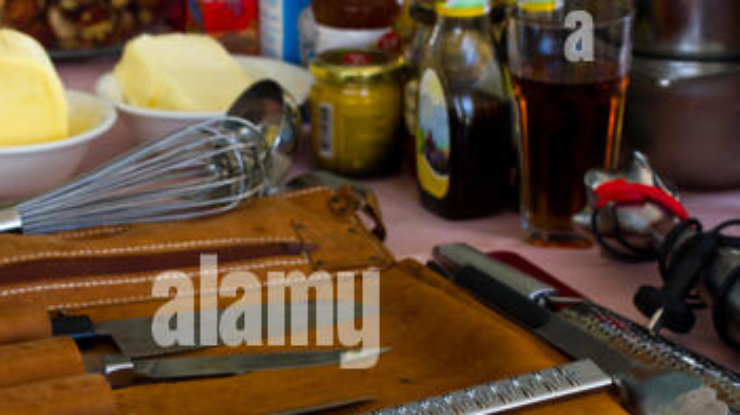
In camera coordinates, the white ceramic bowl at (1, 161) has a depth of 123 centimeters.
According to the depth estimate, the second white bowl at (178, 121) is 130 centimeters from the camera.
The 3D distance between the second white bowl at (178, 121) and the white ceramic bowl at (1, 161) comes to 14 centimeters.
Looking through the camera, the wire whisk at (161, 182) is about 120 centimeters away.
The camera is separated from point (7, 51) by 123 centimeters.
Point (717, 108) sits 121 centimeters from the camera.
